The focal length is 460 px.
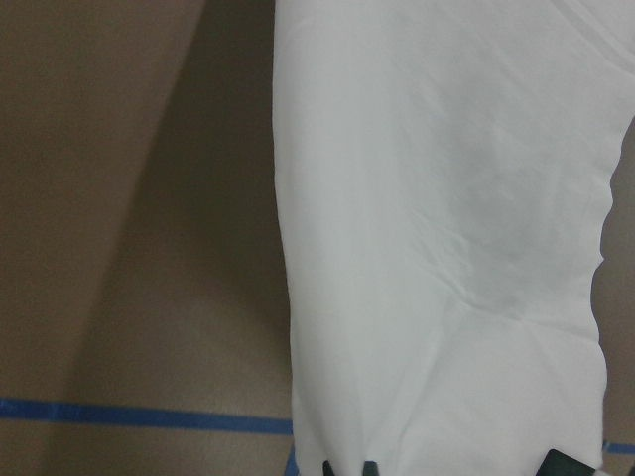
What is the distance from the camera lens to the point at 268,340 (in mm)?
254

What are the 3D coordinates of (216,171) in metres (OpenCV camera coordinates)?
(-0.051, -0.035, 0.234)

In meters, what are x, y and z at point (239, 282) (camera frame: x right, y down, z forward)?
(-0.041, 0.022, 0.244)

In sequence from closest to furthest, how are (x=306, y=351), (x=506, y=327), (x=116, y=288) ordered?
(x=306, y=351)
(x=116, y=288)
(x=506, y=327)

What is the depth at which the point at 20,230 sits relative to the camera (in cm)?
20.0

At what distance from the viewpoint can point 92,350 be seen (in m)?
0.217

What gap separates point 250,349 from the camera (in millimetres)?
250

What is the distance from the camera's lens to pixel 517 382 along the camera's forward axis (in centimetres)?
33.9

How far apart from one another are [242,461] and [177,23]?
230 mm

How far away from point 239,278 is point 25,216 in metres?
0.101

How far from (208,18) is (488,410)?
29.5 centimetres

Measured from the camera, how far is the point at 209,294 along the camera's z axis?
0.238m

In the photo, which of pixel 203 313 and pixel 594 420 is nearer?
pixel 203 313

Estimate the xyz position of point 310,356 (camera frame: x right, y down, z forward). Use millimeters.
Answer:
(-3, 44, 176)

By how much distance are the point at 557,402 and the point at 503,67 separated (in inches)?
10.21

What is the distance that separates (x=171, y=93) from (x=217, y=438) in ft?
0.590

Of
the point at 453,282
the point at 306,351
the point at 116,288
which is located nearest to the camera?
the point at 306,351

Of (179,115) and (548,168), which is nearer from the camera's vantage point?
(179,115)

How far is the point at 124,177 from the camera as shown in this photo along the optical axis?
216 millimetres

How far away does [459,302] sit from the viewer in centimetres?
32.6

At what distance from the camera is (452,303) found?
32.2 cm

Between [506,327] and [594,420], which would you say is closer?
[506,327]

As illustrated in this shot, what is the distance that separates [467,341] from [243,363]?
6.42 inches
